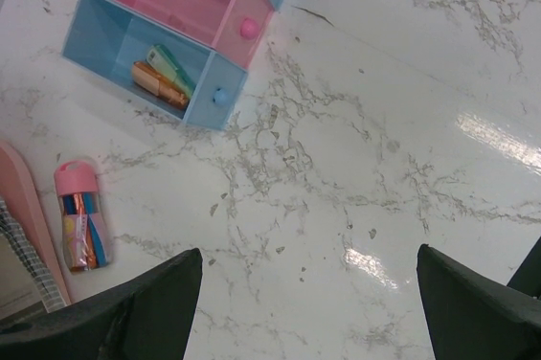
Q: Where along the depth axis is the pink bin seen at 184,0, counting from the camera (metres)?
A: 0.427 m
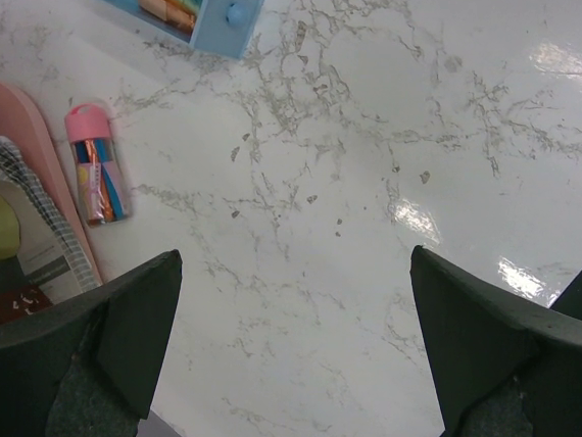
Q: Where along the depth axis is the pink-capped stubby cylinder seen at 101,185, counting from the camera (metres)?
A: 0.425 m
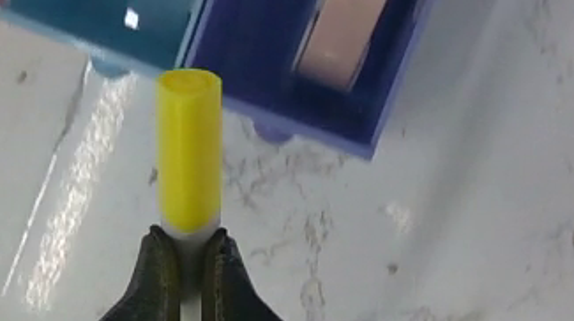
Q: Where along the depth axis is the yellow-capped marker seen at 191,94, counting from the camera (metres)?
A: 0.125 m
